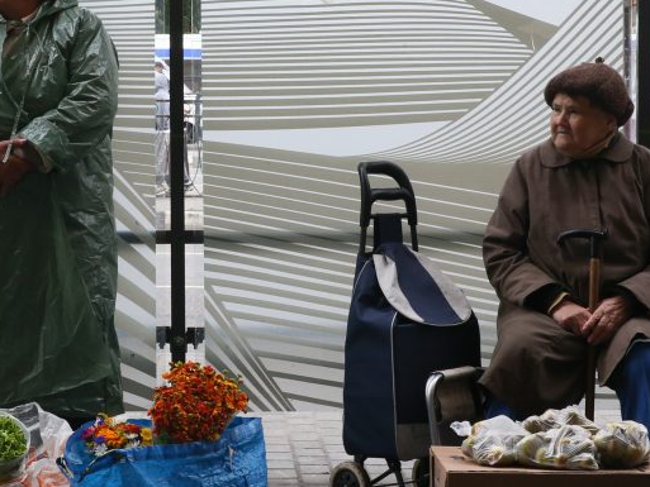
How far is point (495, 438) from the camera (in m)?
4.36
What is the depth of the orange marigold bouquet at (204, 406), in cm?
444.5
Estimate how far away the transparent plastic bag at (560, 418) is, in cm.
442.6
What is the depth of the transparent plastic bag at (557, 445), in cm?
428.5
